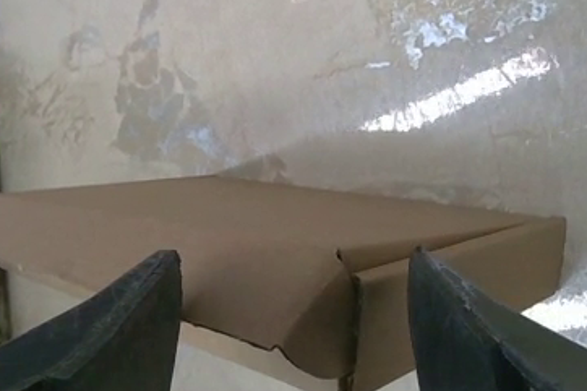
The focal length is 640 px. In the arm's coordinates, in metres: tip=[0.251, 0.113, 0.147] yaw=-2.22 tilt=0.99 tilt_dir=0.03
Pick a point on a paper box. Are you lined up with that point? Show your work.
Paper box: pixel (292, 268)
Where the gripper would land, going straight down: (309, 260)
Offset right in the picture: about -0.002 m
Offset up in the picture: about -0.002 m
Picture right, in the arm's axes = (cos(yaw), sin(yaw)) = (cos(-2.22), sin(-2.22)) = (-0.605, -0.797)
Picture up, in the arm's axes = (-sin(yaw), cos(yaw)) = (0.797, -0.605)
Move = offset right * picture right + offset up * picture up = -0.002 * (-0.605, -0.797) + (-0.002) * (0.797, -0.605) = (0.000, 0.003) m
Goal = tip + move = (0.251, 0.113) + (0.000, 0.003) = (0.251, 0.116) m
Length of the move = sqrt(0.000^2 + 0.003^2) = 0.003 m
Lined up (within 0.02 m)? 0.003 < 0.02, so yes
